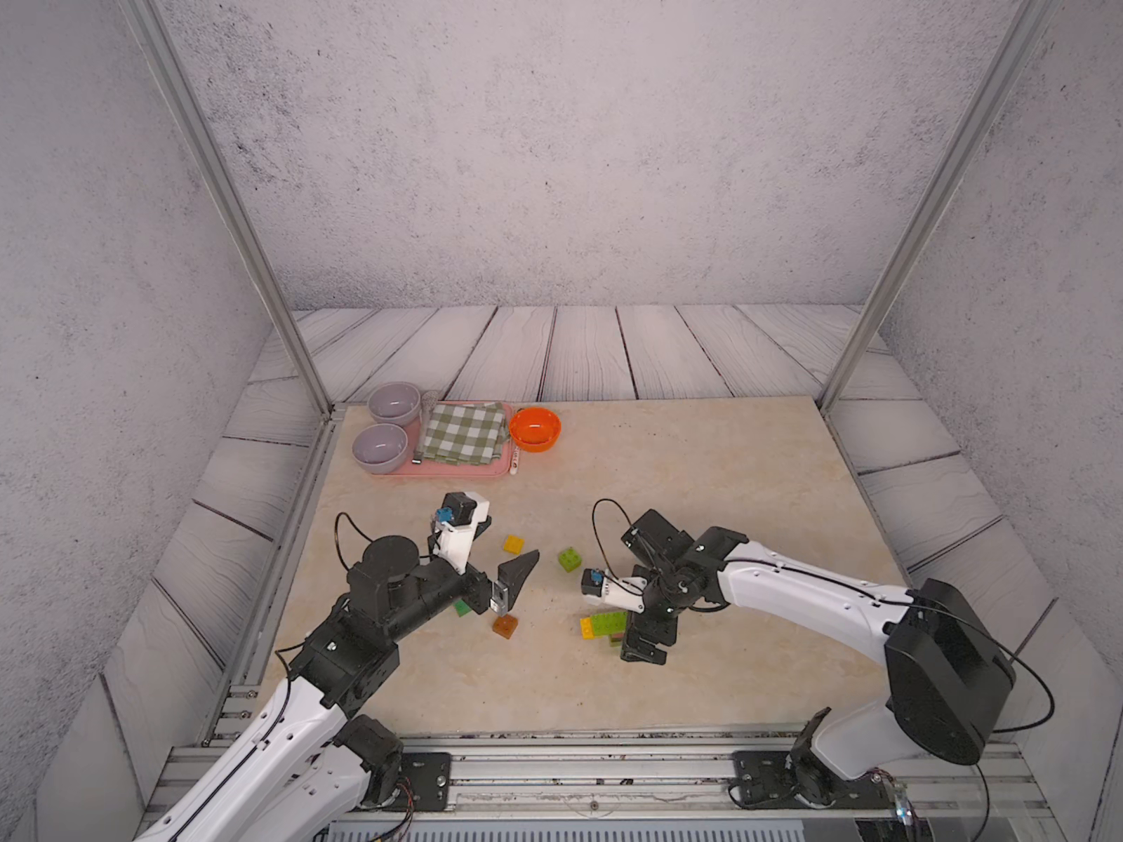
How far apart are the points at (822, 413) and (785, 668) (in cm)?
64.6
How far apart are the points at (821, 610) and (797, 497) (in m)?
0.611
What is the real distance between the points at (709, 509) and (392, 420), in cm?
68.7
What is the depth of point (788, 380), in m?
1.233
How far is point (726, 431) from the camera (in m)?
1.192
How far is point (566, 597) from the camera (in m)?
0.937
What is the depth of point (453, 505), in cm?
59.5
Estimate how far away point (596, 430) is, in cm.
119.1
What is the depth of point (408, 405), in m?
1.193
